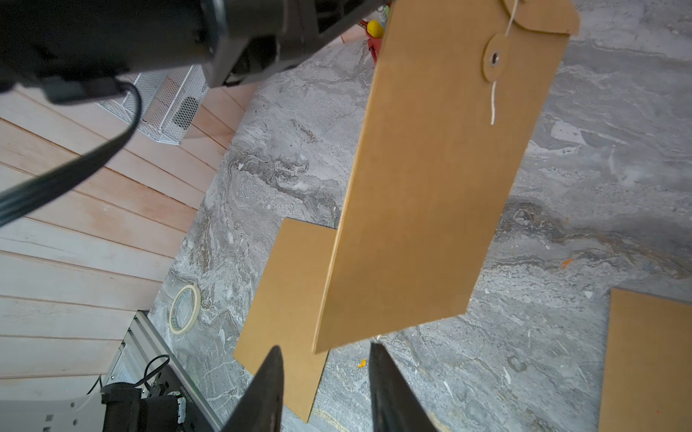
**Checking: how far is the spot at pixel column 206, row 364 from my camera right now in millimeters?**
~433 mm.

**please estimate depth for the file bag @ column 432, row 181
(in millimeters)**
~136 mm.

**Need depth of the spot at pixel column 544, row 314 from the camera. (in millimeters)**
~251 mm.

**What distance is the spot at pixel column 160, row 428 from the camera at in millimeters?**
~358 mm.

